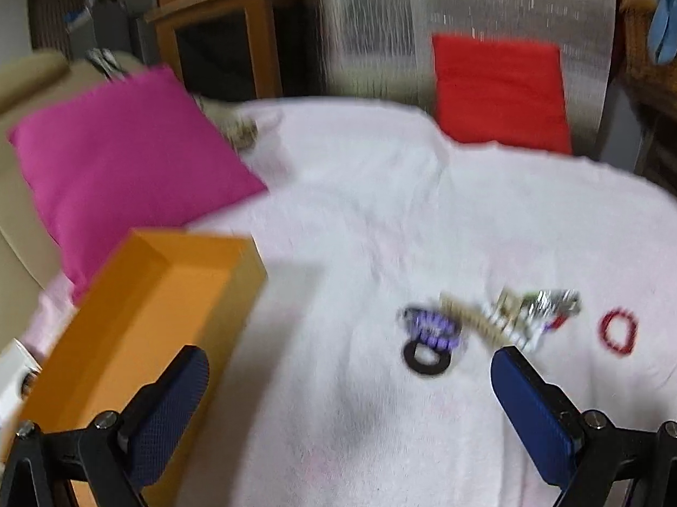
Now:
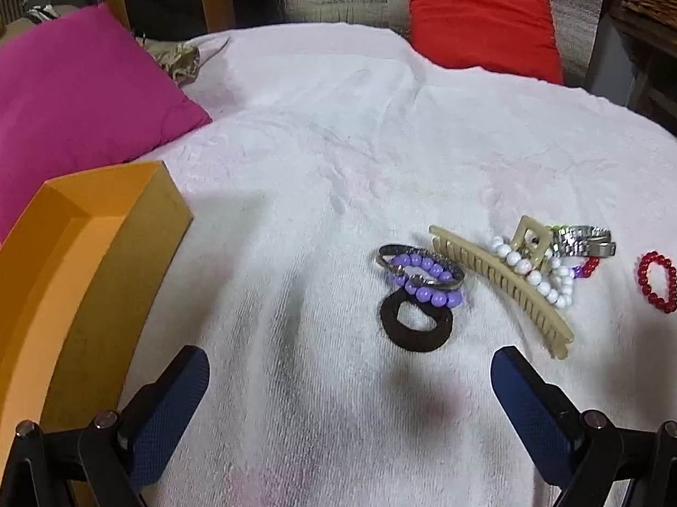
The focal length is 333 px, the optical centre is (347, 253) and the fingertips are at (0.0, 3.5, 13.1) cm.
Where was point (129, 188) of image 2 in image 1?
[216, 251]
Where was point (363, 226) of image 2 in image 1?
[393, 291]
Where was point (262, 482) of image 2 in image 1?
[321, 455]
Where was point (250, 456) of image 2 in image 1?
[314, 438]
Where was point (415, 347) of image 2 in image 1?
[426, 373]
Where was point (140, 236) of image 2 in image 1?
[236, 291]
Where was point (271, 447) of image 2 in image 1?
[328, 432]
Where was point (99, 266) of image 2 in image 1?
[209, 313]
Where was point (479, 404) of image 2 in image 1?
[466, 410]
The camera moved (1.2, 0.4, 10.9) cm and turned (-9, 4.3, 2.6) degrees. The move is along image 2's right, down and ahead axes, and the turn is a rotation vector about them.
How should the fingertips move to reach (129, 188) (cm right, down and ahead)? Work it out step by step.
Match in image 1: (216, 251)
Lens distortion: too large to triangulate
Estimated depth ~ 24.5 cm
Right of the camera ~ -19.3 cm
Down from the camera ~ -5.8 cm
Offset = (right, down, depth) - fingertips = (-19.3, -5.8, 24.5) - (0.0, 3.5, 13.1) = (-19.3, -9.3, 11.4) cm
Is that point where the fingertips would close? no
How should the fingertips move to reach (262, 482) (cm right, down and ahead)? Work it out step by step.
Match in image 1: (321, 455)
Lens distortion: too large to triangulate
Estimated depth ~ 13.9 cm
Right of the camera ~ -4.5 cm
Down from the camera ~ 12.0 cm
Offset = (right, down, depth) - fingertips = (-4.5, 12.0, 13.9) - (0.0, 3.5, 13.1) = (-4.5, 8.5, 0.8) cm
Is that point where the fingertips would close? no
